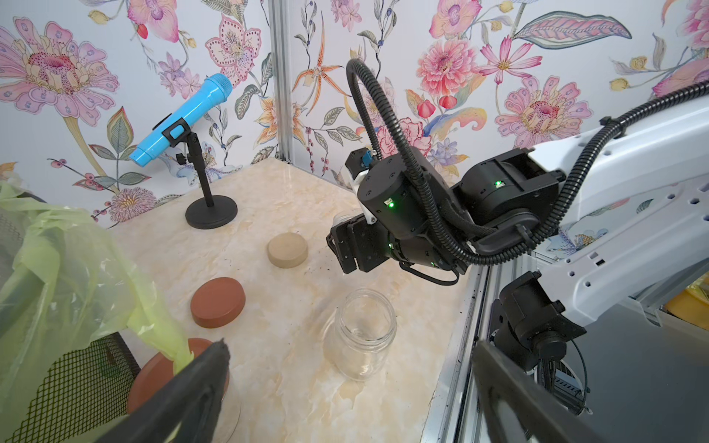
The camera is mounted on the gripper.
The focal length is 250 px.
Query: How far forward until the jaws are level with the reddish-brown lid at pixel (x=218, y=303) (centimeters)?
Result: 24.5 cm
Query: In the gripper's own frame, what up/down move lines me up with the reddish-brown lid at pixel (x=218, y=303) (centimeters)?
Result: 22.0 cm down
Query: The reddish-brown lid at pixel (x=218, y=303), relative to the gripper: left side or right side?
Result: Left
